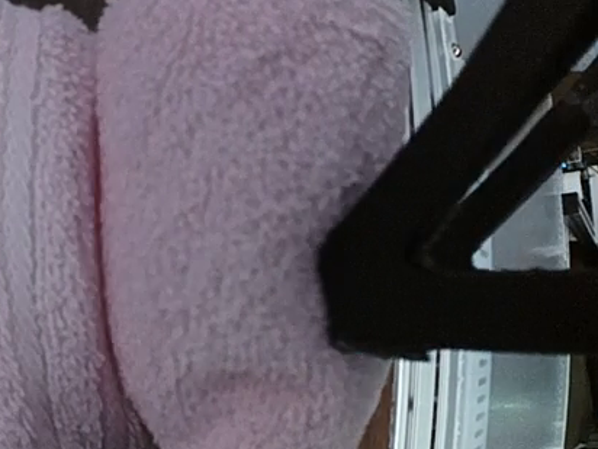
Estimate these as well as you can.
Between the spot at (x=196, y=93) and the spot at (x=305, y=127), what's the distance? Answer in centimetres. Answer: About 1.8 centimetres, straight-line.
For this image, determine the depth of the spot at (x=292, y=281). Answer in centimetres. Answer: Maybe 7.7 centimetres.
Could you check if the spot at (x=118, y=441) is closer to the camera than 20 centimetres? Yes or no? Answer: yes
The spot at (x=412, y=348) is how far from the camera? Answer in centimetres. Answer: It's about 6.7 centimetres away.
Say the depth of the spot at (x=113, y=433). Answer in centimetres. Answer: Depth: 9.5 centimetres.
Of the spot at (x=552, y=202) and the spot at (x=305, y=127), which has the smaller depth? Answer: I'd say the spot at (x=305, y=127).
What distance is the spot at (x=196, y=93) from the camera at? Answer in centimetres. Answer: The spot at (x=196, y=93) sits about 7.4 centimetres away.
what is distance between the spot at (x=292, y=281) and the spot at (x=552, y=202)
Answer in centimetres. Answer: Just about 56.9 centimetres.
